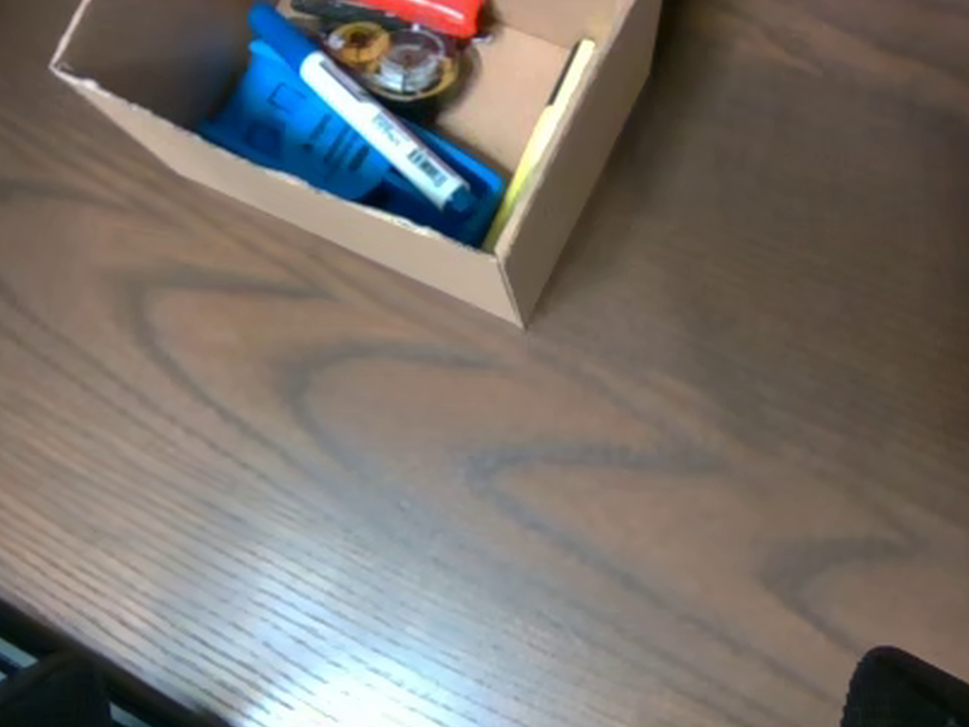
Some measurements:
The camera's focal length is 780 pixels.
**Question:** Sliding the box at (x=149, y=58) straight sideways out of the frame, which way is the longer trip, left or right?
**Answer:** Right

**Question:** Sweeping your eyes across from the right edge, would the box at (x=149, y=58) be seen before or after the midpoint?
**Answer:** After

